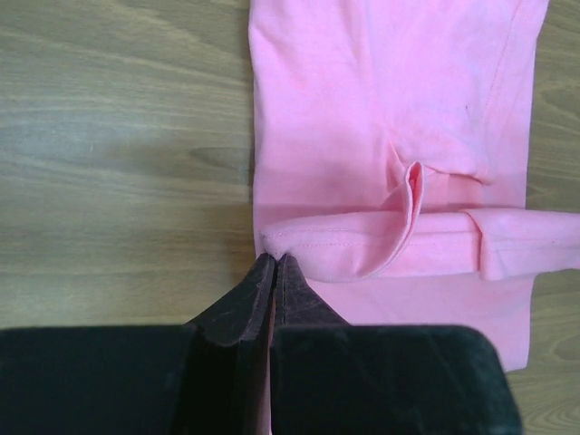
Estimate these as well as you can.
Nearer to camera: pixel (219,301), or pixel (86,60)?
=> pixel (219,301)
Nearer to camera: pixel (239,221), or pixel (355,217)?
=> pixel (355,217)
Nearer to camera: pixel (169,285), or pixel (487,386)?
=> pixel (487,386)
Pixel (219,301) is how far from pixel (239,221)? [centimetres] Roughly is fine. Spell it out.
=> twelve centimetres
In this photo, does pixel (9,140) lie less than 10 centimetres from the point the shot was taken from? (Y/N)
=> N
